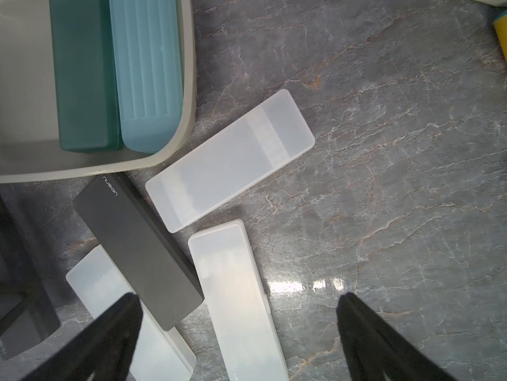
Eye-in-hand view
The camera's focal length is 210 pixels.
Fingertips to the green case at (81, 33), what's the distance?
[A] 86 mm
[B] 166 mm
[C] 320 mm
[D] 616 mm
[C] 320 mm
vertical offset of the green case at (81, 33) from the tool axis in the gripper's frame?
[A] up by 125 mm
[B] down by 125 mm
[A] up by 125 mm
